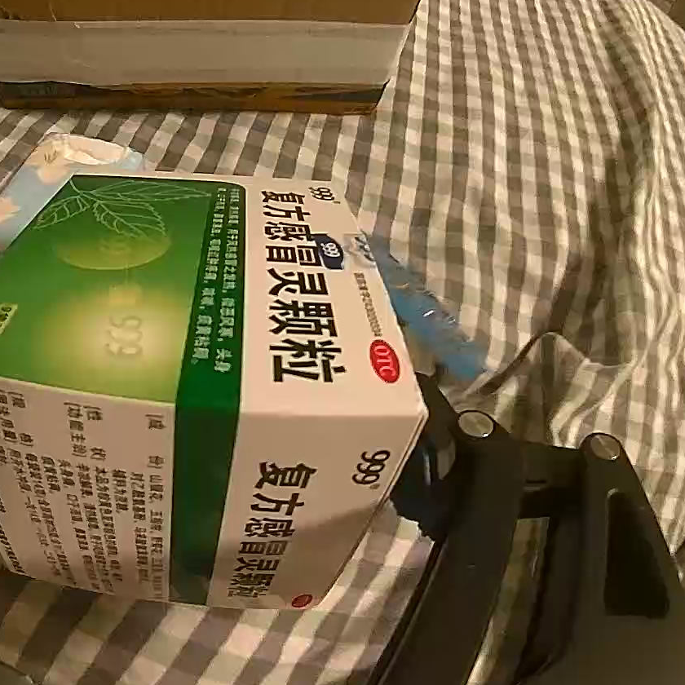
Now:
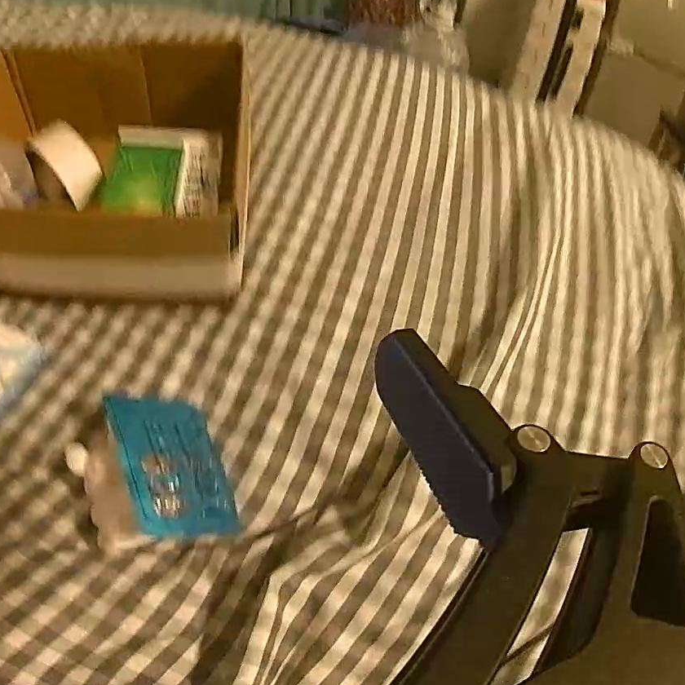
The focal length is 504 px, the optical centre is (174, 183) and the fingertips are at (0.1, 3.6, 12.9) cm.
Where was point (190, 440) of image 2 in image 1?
[387, 265]
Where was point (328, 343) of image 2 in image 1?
[492, 151]
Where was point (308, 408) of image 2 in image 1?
[499, 223]
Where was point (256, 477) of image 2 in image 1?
[475, 306]
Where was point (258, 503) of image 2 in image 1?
[485, 339]
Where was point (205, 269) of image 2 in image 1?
[371, 43]
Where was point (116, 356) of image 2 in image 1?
[250, 169]
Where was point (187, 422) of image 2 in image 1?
[377, 242]
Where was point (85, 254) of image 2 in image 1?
[209, 17]
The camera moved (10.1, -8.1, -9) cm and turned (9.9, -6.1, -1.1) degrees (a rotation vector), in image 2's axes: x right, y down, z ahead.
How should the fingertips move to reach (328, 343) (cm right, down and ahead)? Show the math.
Same point in image 1: (492, 151)
Lens distortion: too large to triangulate
Depth ~ 31.1 cm
Right of the camera ~ 10.2 cm
Down from the camera ~ 10.6 cm
Offset = (right, down, depth) - fingertips = (10.2, 10.6, 31.1) - (0.1, 3.6, 12.9) = (10.1, 7.0, 18.2) cm
Between the fingers? no
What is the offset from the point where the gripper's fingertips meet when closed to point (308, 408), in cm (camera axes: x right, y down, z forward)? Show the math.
Same point in image 1: (499, 223)
Lens distortion: too large to triangulate
Depth ~ 28.0 cm
Right of the camera ~ 8.2 cm
Down from the camera ~ 13.9 cm
Offset = (right, down, depth) - fingertips = (8.2, 13.9, 28.0) - (0.1, 3.6, 12.9) = (8.1, 10.3, 15.1) cm
Between the fingers? no
